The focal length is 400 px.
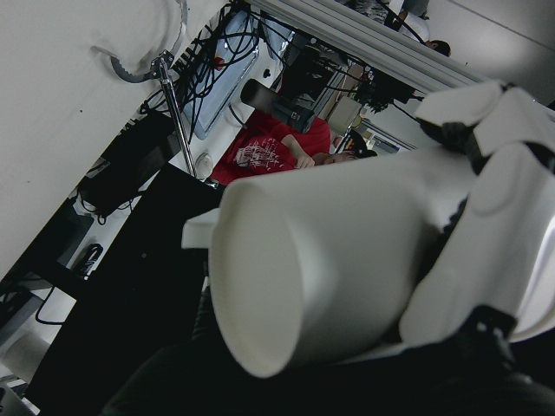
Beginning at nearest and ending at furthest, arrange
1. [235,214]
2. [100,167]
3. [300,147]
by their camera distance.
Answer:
[235,214]
[100,167]
[300,147]

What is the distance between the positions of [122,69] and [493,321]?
574mm

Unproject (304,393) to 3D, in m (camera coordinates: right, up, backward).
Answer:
(0.007, -0.047, -0.103)

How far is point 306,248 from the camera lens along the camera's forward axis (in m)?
0.094

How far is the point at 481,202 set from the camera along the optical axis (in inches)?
3.65

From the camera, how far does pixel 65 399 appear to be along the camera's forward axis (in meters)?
0.750

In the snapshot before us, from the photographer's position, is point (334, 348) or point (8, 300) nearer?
point (334, 348)

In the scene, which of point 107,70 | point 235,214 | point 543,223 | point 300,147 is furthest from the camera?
point 300,147

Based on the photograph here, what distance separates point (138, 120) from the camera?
31.45 inches

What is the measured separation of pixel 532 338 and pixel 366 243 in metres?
0.103

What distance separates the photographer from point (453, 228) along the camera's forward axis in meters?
0.105

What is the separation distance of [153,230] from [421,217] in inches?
28.59

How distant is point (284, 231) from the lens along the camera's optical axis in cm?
9.6

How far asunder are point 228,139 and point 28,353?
0.822 meters

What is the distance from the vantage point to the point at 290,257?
95 millimetres

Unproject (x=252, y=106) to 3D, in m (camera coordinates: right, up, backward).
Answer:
(-0.081, 0.330, -1.266)

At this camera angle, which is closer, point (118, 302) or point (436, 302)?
point (436, 302)

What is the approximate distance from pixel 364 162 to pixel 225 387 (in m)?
0.073

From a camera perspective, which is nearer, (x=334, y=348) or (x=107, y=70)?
(x=334, y=348)

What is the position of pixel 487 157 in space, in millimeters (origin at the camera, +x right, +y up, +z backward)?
(51, 13, -98)

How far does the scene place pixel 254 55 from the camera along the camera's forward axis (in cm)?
109.3

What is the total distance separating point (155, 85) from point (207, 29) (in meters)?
0.195

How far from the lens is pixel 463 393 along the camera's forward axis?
0.264ft
